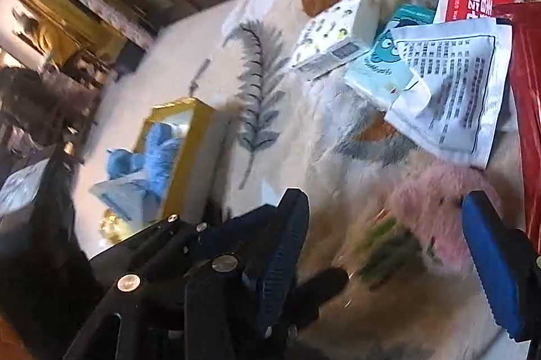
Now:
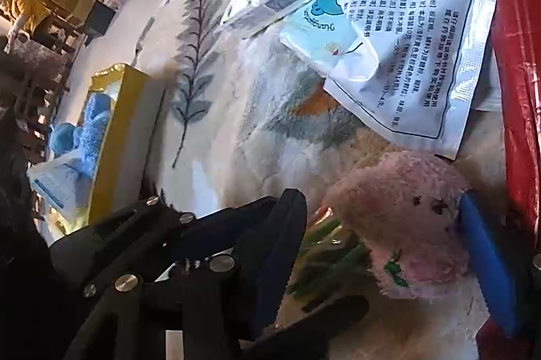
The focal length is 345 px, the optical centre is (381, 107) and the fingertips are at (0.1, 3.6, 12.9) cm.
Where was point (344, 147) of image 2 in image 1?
[400, 164]
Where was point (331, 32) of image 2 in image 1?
[388, 75]
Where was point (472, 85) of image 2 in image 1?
[496, 111]
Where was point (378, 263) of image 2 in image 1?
[423, 248]
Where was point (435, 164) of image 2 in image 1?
[460, 172]
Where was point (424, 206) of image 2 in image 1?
[446, 205]
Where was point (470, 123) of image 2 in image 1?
[496, 140]
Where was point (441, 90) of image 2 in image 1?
[474, 116]
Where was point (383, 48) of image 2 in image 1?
[434, 86]
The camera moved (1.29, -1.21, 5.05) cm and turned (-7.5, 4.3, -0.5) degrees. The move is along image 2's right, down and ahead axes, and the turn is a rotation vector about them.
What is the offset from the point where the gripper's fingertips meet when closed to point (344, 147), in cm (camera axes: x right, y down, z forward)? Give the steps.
In image 1: (400, 164)
Lens distortion: small
Corrected for the turn = (400, 164) rotated by (7.5, -4.3, 0.5) degrees = (374, 118)
Parallax in x = 374 - 344 = 30 px
Pixels from centre = 374 - 381 = -7 px
Depth = (focal length * move right - pixels from centre * move ahead) / parallax = (345 * 1.29 - (-7) * 5.05) / 30 = (445.05 - (-35.35)) / 30 = 480.4 / 30 = 16.0 cm
Right of the camera = (x - centre x) * depth / focal length = (344 - 381) * 16.0 / 345 = -1.7 cm
Down from the camera = (y - centre y) * depth / focal length = (147 - 107) * 16.0 / 345 = 1.9 cm
From the fingertips = (right, down, depth) - fingertips = (-1.7, 1.9, 16.0) - (0.1, 3.6, 12.9) = (-1.8, -1.7, 3.1) cm
If I closed now, would that point be between the fingertips? no
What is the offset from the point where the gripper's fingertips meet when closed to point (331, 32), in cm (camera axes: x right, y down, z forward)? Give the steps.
In image 1: (388, 75)
Lens distortion: small
Corrected for the turn = (388, 75) rotated by (7.5, -4.3, 0.5) degrees = (362, 28)
Parallax in x = 362 - 331 = 31 px
Pixels from centre = 362 - 381 = -19 px
Depth = (focal length * move right - pixels from centre * move ahead) / parallax = (345 * 1.29 - (-19) * 5.05) / 31 = (445.05 - (-95.95)) / 31 = 541 / 31 = 17.5 cm
Right of the camera = (x - centre x) * depth / focal length = (331 - 381) * 17.5 / 345 = -2.5 cm
Down from the camera = (y - centre y) * depth / focal length = (32 - 107) * 17.5 / 345 = -3.8 cm
From the fingertips = (right, down, depth) - fingertips = (-2.5, -3.8, 17.5) - (0.1, 3.6, 12.9) = (-2.6, -7.4, 4.6) cm
If I closed now, would that point be between the fingertips? no
